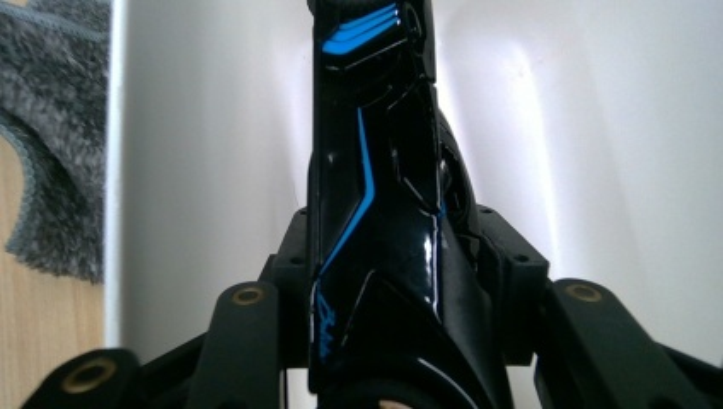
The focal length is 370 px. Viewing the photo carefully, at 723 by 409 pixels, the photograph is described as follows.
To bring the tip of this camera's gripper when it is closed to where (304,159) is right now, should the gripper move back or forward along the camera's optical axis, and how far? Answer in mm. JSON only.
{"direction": "forward", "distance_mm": 102}

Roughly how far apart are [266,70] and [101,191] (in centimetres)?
11.2

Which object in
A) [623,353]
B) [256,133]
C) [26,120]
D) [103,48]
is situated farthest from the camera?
[256,133]

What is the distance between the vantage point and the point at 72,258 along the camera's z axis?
0.17 metres

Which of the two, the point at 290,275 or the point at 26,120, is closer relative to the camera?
the point at 290,275

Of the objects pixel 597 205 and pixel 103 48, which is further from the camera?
pixel 597 205

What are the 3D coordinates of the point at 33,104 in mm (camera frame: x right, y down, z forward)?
(-128, -39, 144)

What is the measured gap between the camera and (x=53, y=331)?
189 millimetres

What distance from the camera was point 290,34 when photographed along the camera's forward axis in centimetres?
22.4

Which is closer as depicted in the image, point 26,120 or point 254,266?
point 26,120

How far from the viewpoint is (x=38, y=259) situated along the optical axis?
0.527 feet

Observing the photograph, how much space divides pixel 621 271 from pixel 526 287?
7.77 inches

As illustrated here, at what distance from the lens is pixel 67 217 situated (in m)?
0.17

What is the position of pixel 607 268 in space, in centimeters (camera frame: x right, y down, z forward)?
(14.7, 3.8, 21.9)

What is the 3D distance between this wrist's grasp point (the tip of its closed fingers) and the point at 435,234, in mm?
46

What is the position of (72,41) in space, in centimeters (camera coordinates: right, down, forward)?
(-13.2, -7.4, 16.8)

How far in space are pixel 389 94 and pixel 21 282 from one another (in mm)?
224

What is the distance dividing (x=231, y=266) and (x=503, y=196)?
16.2cm

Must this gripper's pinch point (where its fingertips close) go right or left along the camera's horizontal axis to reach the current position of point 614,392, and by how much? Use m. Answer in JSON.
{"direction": "right", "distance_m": 0.024}

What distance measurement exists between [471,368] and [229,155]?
0.608ft

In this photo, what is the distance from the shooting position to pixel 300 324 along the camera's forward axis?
0.07 meters

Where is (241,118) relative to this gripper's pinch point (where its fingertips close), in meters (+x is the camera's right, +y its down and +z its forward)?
(-0.078, -0.056, 0.102)

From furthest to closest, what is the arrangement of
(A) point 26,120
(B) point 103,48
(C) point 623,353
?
1. (B) point 103,48
2. (A) point 26,120
3. (C) point 623,353

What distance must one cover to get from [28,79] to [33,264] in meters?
0.08

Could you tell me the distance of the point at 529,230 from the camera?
0.22 m

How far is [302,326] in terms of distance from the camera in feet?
0.23

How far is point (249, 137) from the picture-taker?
213 mm
